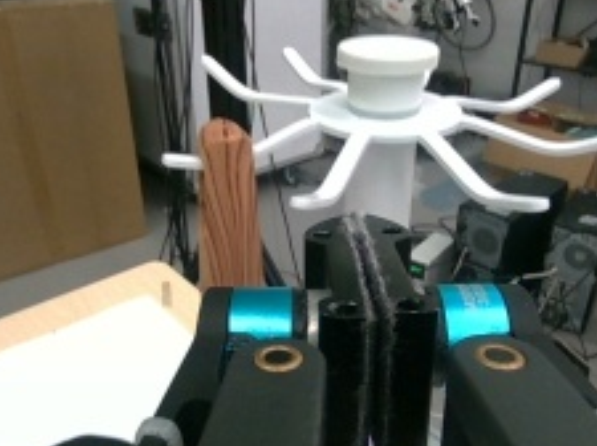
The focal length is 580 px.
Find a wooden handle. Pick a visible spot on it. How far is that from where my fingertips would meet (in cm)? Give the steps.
Where the fingertips would meet: at (338, 276), depth: about 11.2 cm
Wooden handle: at (232, 266), depth: about 14.0 cm
Ahead = object depth - fingertip depth = 14.0 - 11.2 = 2.8 cm
Right of the fingertips: about -2.4 cm
Down from the fingertips: about -0.1 cm
Total distance = sqrt(ahead^2 + right^2 + down^2) = sqrt(2.8^2 + (-2.4)^2 + (-0.1)^2) = 3.7 cm
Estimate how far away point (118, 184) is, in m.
2.123
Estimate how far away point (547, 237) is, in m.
1.742
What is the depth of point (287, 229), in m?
2.310
